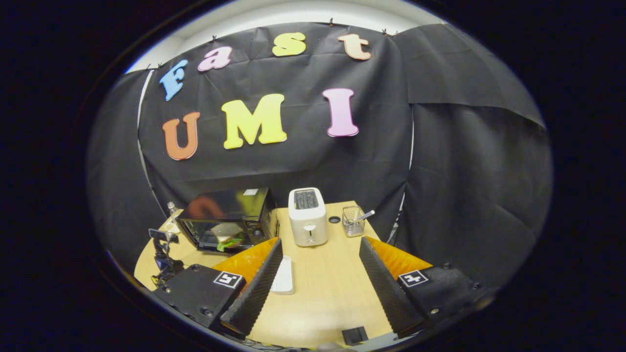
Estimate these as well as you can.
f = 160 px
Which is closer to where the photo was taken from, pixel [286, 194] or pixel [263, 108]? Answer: Pixel [263, 108]
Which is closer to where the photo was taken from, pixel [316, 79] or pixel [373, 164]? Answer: Pixel [316, 79]
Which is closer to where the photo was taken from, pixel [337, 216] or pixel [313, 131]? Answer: Pixel [337, 216]
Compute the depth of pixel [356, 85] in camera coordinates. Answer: 679 mm
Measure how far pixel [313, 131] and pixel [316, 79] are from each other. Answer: 338 mm
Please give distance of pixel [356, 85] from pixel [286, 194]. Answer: 787 mm
